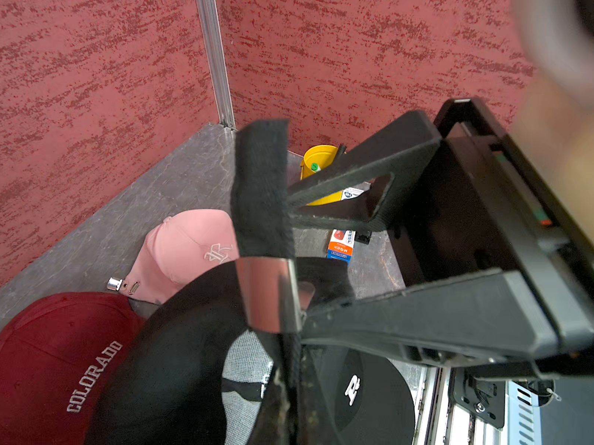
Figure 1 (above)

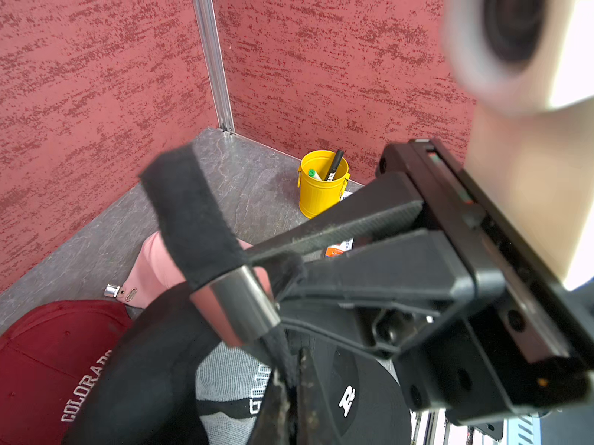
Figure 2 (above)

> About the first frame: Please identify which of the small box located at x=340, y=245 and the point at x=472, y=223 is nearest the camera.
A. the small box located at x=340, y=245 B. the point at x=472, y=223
B
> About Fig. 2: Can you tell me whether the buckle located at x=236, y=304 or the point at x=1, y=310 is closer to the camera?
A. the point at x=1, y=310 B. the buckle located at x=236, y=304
B
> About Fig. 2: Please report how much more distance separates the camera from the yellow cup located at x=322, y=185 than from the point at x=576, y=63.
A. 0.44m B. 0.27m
A
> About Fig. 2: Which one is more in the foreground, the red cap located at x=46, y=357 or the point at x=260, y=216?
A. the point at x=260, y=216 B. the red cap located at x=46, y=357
B
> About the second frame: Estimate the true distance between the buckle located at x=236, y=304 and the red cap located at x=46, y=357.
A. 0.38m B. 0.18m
A
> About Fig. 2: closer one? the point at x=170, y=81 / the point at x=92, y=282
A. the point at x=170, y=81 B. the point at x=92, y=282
B
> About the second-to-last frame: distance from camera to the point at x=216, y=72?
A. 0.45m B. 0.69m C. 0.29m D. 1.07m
B
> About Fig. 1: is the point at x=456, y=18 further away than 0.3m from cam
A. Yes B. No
A
